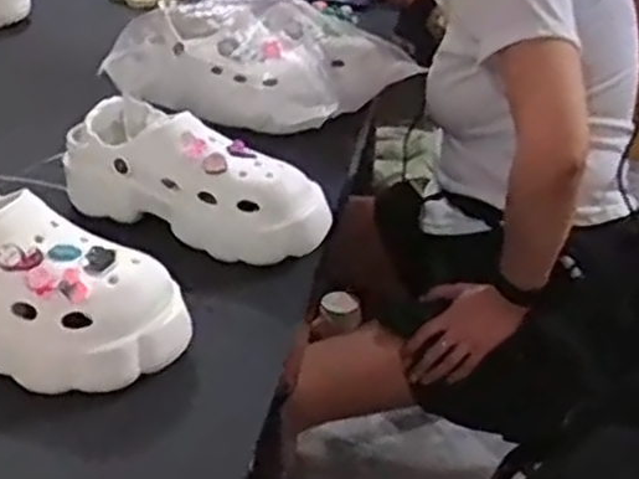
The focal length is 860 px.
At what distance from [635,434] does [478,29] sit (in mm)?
538

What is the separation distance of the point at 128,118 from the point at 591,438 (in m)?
0.69

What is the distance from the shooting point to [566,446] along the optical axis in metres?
1.09

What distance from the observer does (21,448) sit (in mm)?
596

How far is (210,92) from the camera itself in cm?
100.9

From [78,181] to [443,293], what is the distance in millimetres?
518

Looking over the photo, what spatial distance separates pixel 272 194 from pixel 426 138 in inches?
47.38

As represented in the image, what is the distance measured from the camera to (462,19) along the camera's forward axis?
3.476 ft

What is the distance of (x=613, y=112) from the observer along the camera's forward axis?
110.6 cm

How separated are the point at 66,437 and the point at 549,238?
1.988ft

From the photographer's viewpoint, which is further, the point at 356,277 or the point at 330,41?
the point at 356,277

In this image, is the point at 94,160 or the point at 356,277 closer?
the point at 94,160

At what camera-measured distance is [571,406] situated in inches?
42.45

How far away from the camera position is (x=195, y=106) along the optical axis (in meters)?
1.02

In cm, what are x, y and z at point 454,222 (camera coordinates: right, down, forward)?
(18.1, -2.2, 115.6)

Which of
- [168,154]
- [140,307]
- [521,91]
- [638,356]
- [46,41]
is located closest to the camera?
[140,307]

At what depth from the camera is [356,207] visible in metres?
1.35

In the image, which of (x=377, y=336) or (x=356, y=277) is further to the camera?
(x=356, y=277)

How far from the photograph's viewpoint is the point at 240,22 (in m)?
1.02

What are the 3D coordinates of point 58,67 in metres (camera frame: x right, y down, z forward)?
(-0.395, -0.261, 1.312)

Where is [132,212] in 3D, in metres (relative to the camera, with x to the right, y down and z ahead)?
(-0.176, -0.025, 0.812)

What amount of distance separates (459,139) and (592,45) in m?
0.21

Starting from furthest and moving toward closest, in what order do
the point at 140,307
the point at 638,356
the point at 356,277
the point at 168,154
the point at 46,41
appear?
the point at 356,277 → the point at 46,41 → the point at 638,356 → the point at 168,154 → the point at 140,307
